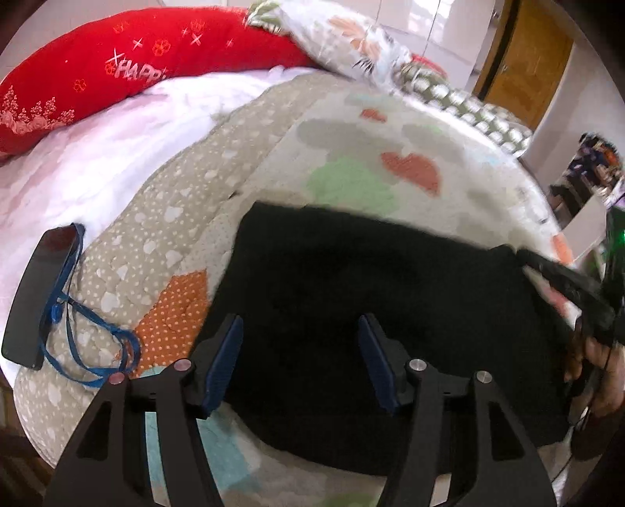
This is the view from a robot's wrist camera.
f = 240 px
Looking at the spot at pixel column 175, row 226 and the spot at pixel column 177, row 89, the camera sits closer to the spot at pixel column 175, row 226.
The depth of the spot at pixel column 433, row 71 is 41 cm.
The distance between the lens and the spot at pixel column 450, row 274 is 16 cm.
Of the spot at pixel column 224, row 432 and the spot at pixel column 347, row 117, the one farther from the camera is the spot at pixel column 347, row 117.
The spot at pixel column 425, row 304 has a depth from the camera of 14 cm.
The spot at pixel column 177, row 89 and the spot at pixel column 425, row 304 are 55 cm apart.
